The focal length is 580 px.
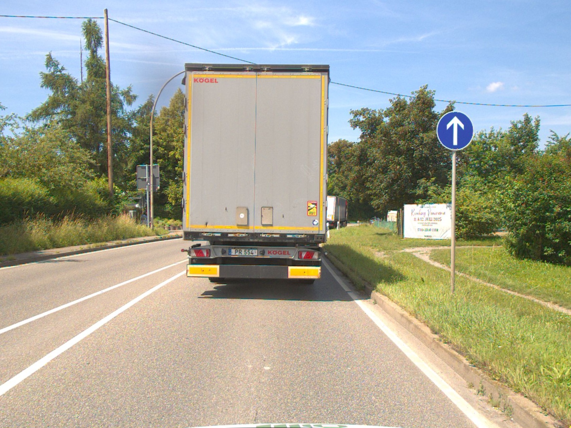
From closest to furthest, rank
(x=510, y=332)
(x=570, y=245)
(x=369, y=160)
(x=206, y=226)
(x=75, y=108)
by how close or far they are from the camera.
(x=510, y=332)
(x=206, y=226)
(x=570, y=245)
(x=75, y=108)
(x=369, y=160)

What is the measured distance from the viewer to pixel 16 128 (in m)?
26.1

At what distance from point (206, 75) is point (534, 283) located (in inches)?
367

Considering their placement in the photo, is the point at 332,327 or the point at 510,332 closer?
the point at 510,332

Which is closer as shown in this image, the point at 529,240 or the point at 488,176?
the point at 529,240

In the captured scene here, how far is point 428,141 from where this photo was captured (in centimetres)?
3288

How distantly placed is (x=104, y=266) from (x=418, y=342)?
35.7 feet

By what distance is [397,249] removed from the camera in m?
26.1

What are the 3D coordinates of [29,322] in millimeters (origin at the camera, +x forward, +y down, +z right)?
(7780, 1415, -3493)

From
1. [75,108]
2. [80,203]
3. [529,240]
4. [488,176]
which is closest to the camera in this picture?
[529,240]

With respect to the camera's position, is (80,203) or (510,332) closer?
(510,332)

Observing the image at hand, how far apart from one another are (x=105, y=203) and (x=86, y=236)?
20.9ft

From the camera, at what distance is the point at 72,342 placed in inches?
260

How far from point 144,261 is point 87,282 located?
17.5ft

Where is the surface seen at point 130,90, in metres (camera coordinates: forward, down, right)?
(40.75, -8.37, -11.06)

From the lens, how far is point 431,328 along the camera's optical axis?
7125 millimetres

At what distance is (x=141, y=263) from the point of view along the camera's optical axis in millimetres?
16875

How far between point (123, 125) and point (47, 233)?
1774 cm

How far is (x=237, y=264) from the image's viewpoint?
10.8 meters

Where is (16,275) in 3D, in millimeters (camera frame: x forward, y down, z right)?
(13220, 1369, -6245)

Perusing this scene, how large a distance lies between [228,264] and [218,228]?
4.06ft

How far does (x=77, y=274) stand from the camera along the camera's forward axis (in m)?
13.6

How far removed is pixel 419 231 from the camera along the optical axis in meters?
31.1
